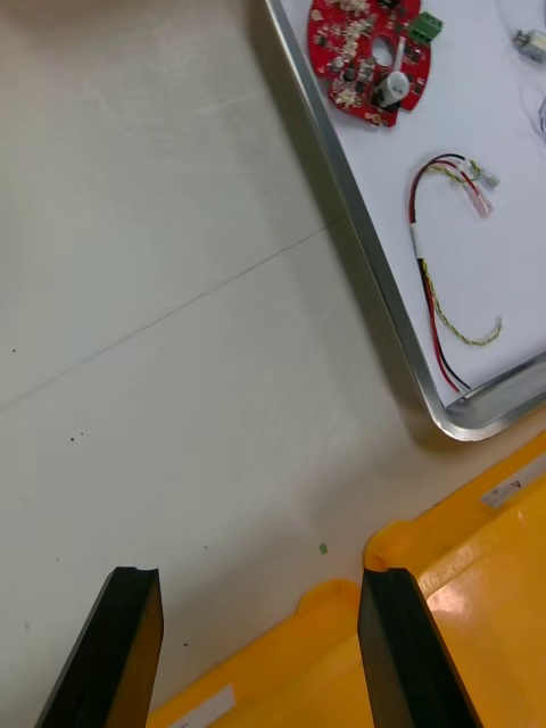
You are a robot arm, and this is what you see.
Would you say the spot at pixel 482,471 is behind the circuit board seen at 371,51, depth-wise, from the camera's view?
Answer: Yes.
